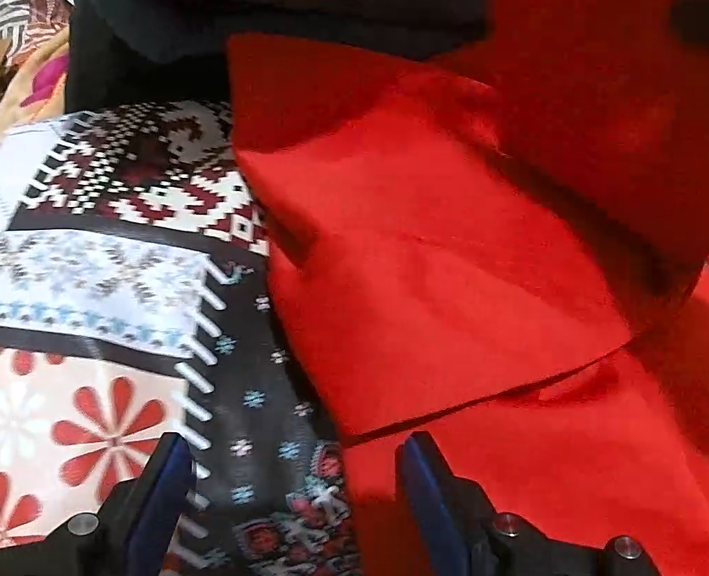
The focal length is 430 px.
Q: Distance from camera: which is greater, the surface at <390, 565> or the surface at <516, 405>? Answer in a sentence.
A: The surface at <516, 405> is the farther one.
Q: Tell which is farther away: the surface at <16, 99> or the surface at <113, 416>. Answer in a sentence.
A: The surface at <16, 99> is deeper.
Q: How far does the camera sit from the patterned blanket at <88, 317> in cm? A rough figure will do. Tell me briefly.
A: Depth: 12 centimetres.
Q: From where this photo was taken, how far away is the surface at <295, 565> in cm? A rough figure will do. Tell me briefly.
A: Approximately 11 centimetres.
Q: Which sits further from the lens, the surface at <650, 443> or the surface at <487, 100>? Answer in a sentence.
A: The more distant is the surface at <487, 100>.
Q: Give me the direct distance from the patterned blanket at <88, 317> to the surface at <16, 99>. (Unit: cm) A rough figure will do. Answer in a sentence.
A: It comes to 34 centimetres.
